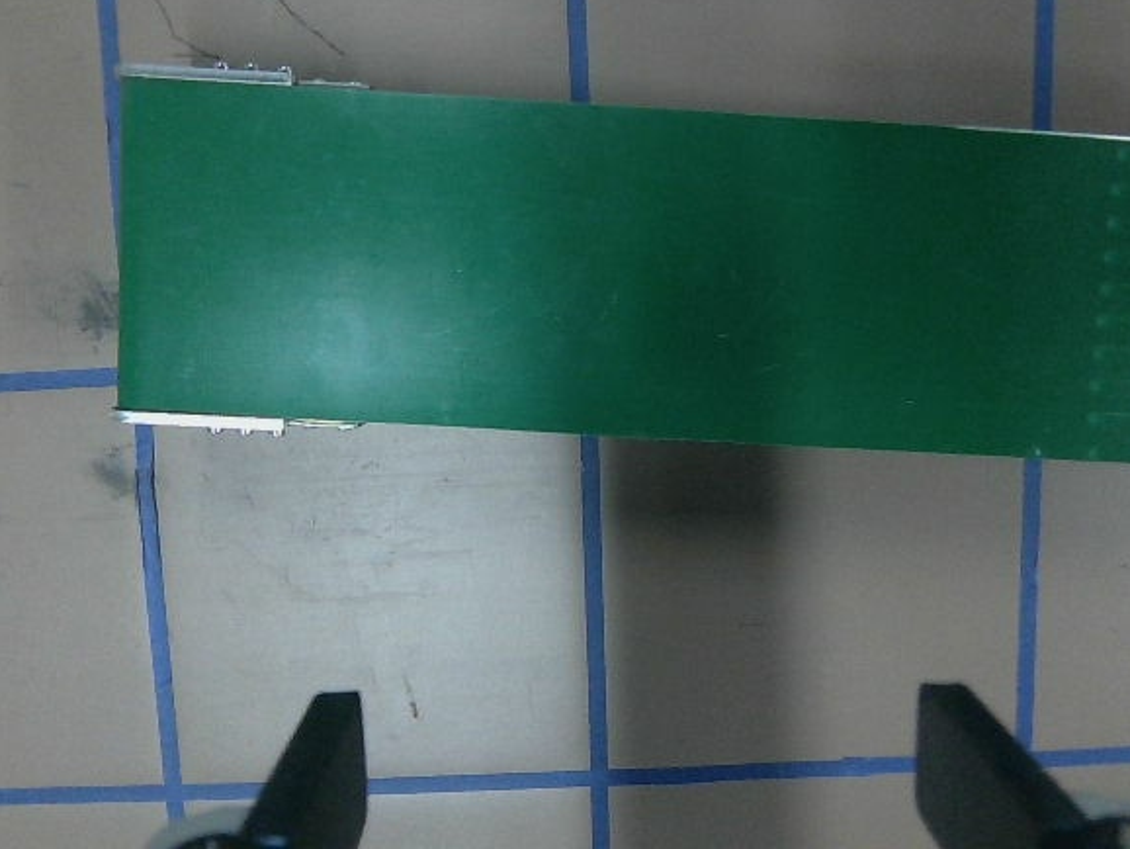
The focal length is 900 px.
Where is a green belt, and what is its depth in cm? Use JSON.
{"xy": [347, 253], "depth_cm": 41.3}
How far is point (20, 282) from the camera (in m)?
0.485
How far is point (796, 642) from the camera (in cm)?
50.8
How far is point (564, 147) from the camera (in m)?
0.410
